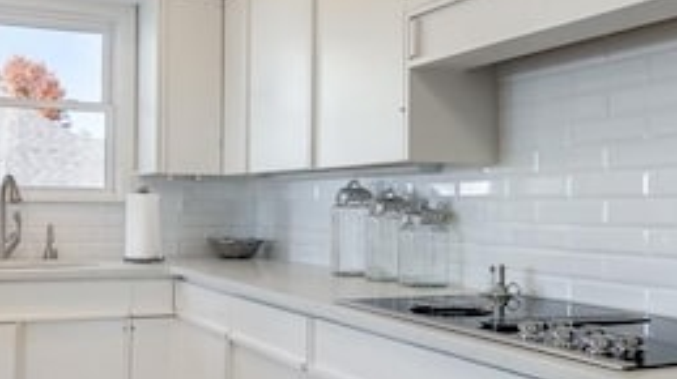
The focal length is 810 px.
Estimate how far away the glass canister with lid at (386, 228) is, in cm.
277.3
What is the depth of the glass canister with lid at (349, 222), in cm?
311.3
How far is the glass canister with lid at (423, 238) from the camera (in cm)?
257.6
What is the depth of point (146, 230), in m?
3.486
